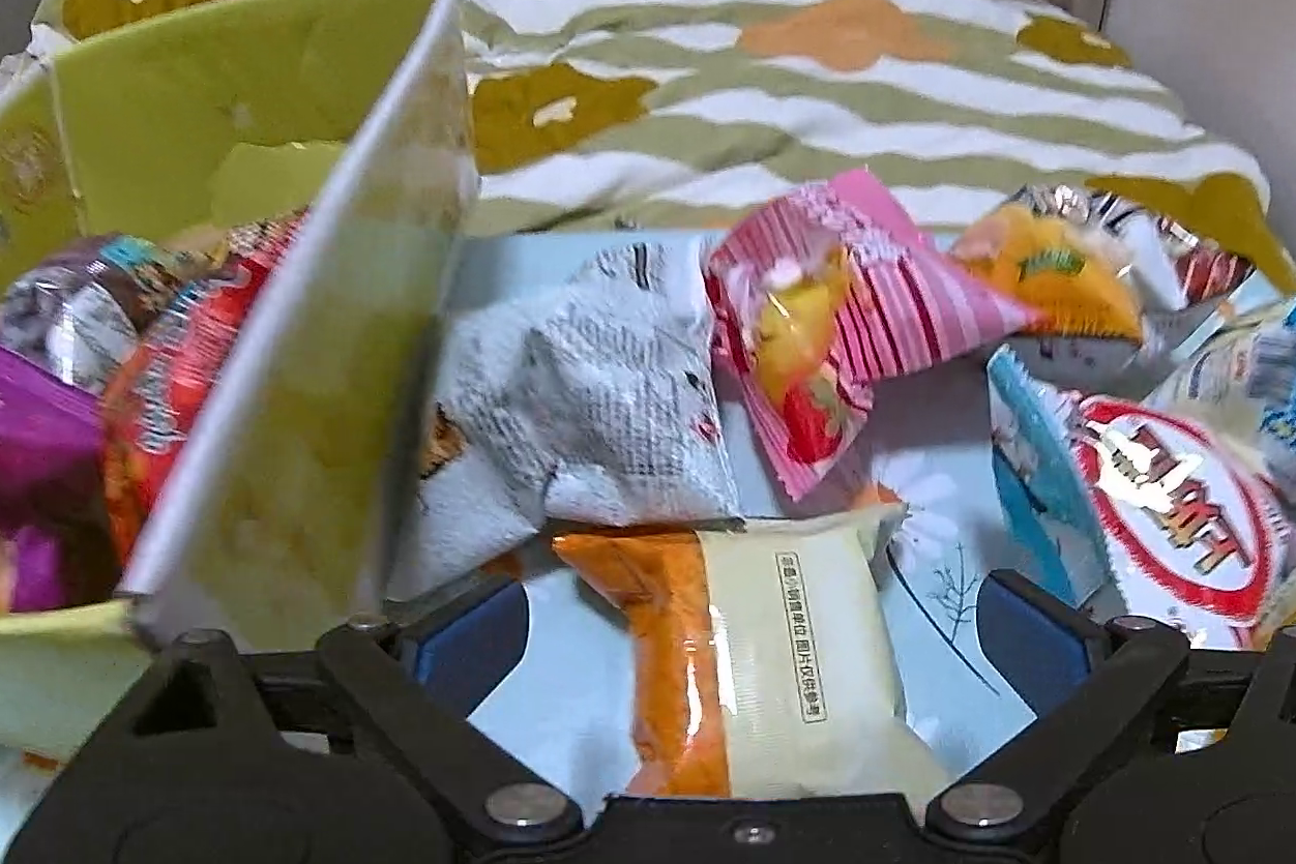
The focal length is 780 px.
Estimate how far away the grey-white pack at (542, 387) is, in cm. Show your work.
Actual size ≈ 6.8 cm
Edges: (519, 291), (575, 522)
Apparent size = √((575 - 519)² + (522 - 291)²) = 238 px
Depth = focal length × actual size / apparent size = 780 × 6.8 / 238 = 22.3 cm
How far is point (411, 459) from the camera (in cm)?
22.4
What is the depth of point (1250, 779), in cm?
5.5
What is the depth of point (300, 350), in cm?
15.0
